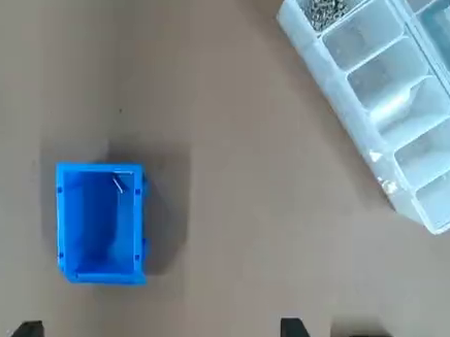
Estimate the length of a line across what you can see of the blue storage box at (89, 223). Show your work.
True span ≈ 11.4 cm
Opposite edges: (57, 224), (143, 223)
Span in pixels = sqrt((143 - 57)^2 + (224 - 223)^2) = 86 px
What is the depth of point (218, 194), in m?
0.59
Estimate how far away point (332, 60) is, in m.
0.47
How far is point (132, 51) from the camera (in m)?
0.57
